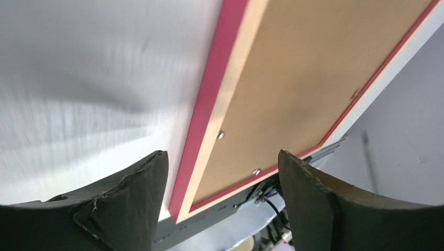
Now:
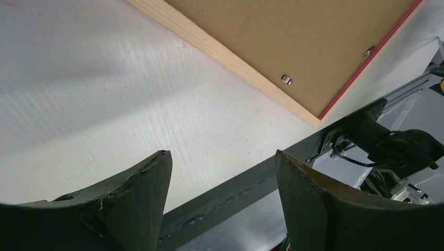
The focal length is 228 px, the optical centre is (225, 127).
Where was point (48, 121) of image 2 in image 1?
out of view
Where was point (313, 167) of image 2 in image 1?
[236, 212]
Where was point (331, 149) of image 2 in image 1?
[256, 197]
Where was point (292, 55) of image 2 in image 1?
[266, 104]
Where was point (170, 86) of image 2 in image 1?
[105, 106]
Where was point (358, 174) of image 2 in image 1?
[268, 217]
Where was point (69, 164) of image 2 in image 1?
out of view
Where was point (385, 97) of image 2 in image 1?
[312, 155]
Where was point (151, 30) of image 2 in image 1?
[101, 12]
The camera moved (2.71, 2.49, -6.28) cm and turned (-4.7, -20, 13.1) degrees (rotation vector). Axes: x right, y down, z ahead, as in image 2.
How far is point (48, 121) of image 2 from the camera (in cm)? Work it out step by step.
Match in image 1: out of view, so can't triangulate
Depth ≈ 17.1 cm
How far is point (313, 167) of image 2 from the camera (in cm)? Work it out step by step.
Match in image 1: (236, 212)
Lens distortion: small
With the camera's turn undone = (236, 212) rotated by (4.7, 20, -13.1) degrees = (338, 184)
Parallax in x = 338 − 313 = 25 px
Pixels from centre = 338 − 225 = 113 px
Depth = (focal length × move right − pixels from centre × move ahead) / parallax = (228 × 2.71 − 113 × (-6.28)) / 25 = (617.88 − (-709.64)) / 25 = 1327.52 / 25 = 53.1 cm
